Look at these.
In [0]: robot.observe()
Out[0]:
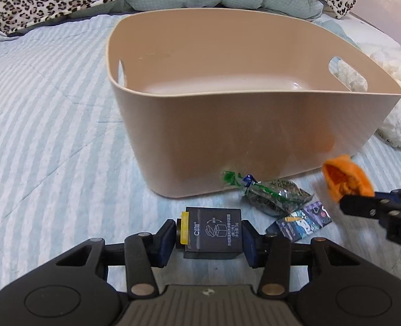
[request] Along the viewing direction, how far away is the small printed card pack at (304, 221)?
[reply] From the look of it, the small printed card pack at (304, 221) is 0.162 meters from the camera.
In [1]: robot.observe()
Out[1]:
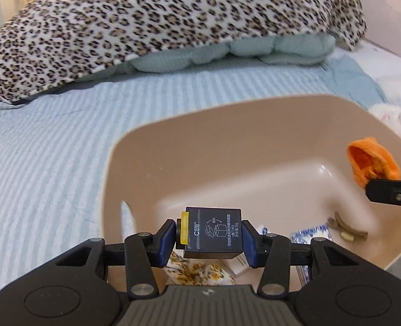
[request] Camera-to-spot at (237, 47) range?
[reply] The spot at (237, 47) lies at roughly 0.613 meters from the camera.
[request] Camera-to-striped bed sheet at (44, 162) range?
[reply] The distance between the lens and the striped bed sheet at (44, 162) is 0.339 meters.
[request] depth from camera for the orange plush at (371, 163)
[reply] The estimated depth of the orange plush at (371, 163) from the camera is 0.142 meters.
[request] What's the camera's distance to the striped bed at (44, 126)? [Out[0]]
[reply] The striped bed at (44, 126) lies at roughly 0.231 meters from the camera.
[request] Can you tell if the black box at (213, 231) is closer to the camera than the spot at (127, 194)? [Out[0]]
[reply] yes
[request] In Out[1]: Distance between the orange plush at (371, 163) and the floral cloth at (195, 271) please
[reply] The distance of the orange plush at (371, 163) from the floral cloth at (195, 271) is about 0.186 meters.
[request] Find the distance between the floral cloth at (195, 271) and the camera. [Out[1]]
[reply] The floral cloth at (195, 271) is at a depth of 0.196 meters.
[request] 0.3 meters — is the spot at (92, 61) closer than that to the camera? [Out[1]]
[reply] no
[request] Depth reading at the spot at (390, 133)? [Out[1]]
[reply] The photo places the spot at (390, 133) at a depth of 0.184 meters.
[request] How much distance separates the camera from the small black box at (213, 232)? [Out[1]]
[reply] Measured from the camera, the small black box at (213, 232) is 0.134 meters away.
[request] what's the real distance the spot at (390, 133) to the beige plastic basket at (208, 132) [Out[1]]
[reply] The estimated distance from the beige plastic basket at (208, 132) to the spot at (390, 133) is 0.216 meters.
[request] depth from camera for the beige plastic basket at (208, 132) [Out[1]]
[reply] The beige plastic basket at (208, 132) sits 0.239 meters from the camera.
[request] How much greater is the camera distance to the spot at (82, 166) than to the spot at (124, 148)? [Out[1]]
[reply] The front-to-back separation from the spot at (124, 148) back to the spot at (82, 166) is 0.125 meters.
